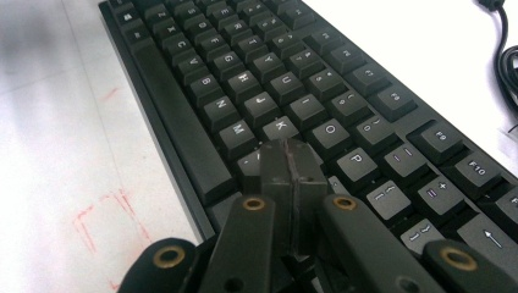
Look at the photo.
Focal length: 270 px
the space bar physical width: 0.017 m.
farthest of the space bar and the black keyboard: The black keyboard.
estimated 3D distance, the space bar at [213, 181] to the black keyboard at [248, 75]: 0.064 m.
